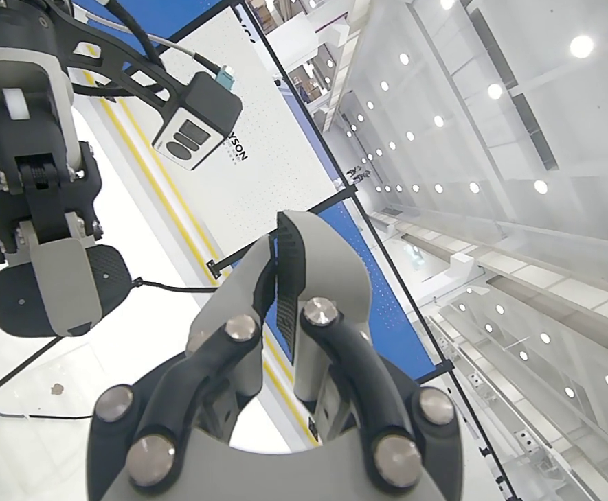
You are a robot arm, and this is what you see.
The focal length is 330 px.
- What's the distance to point (x=555, y=161) from the camera position?
(A) 9.5 feet
(B) 2.6 feet
(C) 5.0 feet
- (A) 9.5 feet
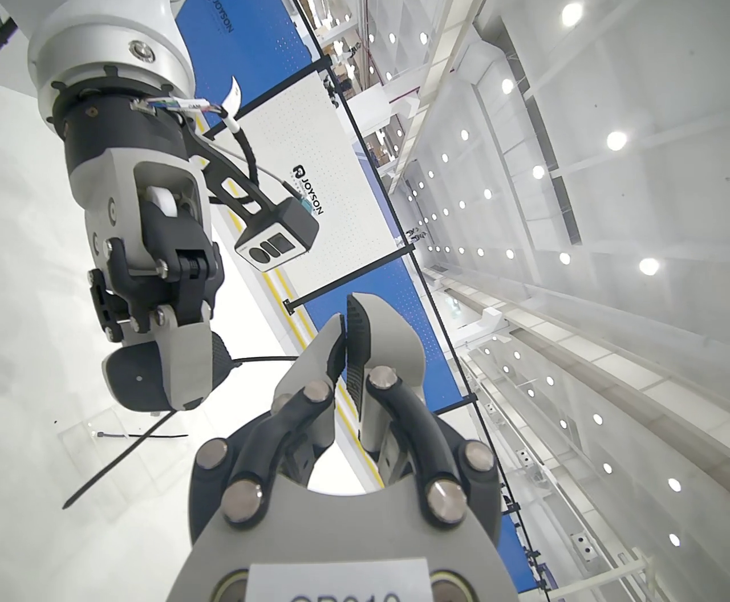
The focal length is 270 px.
- What's the distance to point (x=515, y=316) from the camera position?
(A) 4.8 feet
(B) 7.9 feet
(C) 21.1 feet
(D) 12.9 feet
- (D) 12.9 feet
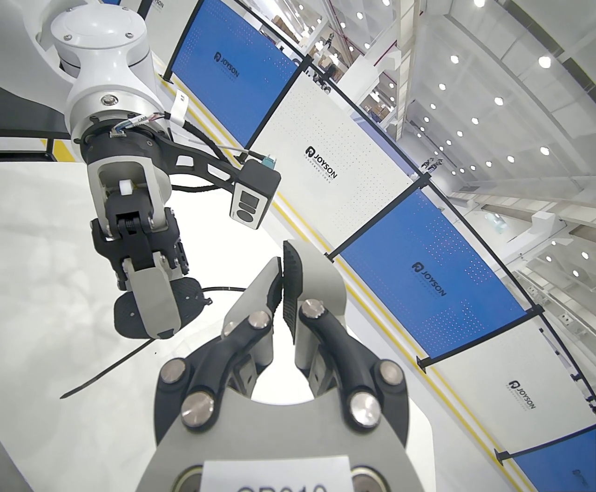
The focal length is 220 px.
- What's the distance to point (x=80, y=223) from the camera position?
(A) 1.1 feet
(B) 1.5 feet
- (A) 1.1 feet
